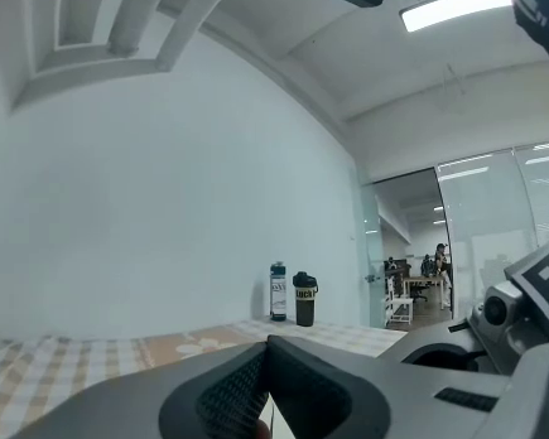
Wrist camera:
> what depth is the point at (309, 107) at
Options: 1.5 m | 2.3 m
2.3 m
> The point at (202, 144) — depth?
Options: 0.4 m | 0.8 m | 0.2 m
0.8 m
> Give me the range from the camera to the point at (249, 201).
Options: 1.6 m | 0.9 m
0.9 m
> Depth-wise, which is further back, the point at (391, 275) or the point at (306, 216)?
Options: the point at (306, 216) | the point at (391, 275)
the point at (391, 275)
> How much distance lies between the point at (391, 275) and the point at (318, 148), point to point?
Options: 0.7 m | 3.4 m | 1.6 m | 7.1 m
3.4 m
